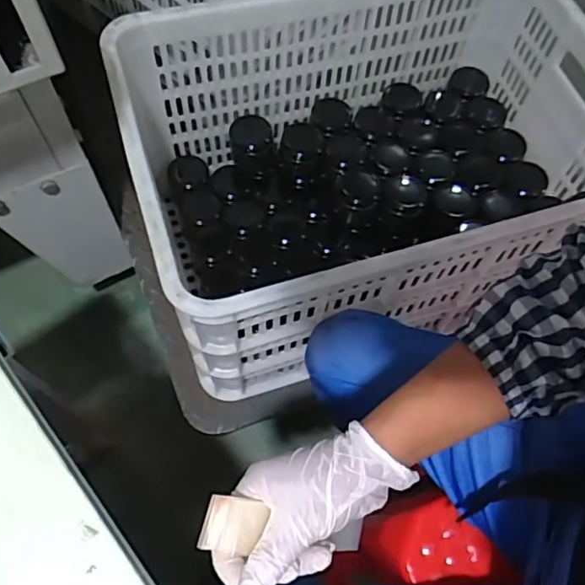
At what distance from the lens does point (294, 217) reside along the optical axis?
0.926 meters

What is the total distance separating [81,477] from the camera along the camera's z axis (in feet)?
1.317

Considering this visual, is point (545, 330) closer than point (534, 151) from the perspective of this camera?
Yes

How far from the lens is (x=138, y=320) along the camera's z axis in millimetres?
1128

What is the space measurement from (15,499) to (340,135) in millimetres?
707

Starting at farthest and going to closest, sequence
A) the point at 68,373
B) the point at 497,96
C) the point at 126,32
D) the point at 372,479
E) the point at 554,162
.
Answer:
the point at 68,373 → the point at 497,96 → the point at 554,162 → the point at 126,32 → the point at 372,479

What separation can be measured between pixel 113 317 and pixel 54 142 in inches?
19.36

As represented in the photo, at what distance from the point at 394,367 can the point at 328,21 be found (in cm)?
52.4

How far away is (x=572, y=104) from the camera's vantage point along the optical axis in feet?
2.610

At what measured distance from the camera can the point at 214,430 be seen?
0.823 meters

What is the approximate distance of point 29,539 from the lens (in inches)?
15.26

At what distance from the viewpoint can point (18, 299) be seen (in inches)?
43.29

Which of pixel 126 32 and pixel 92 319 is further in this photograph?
pixel 92 319

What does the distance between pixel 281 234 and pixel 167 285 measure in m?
0.383

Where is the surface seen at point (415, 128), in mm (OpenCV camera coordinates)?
(201, -269, 924)

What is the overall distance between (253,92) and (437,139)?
304 mm

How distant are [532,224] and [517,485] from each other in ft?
0.944

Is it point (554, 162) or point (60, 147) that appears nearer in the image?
point (60, 147)

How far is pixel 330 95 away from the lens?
0.921 meters

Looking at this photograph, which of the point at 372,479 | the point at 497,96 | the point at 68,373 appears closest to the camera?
the point at 372,479

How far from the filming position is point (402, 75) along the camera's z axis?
93.8cm

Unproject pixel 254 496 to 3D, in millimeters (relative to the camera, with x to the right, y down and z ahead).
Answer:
(-23, 124, 343)

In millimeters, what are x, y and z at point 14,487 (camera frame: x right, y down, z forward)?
(-195, 137, 399)
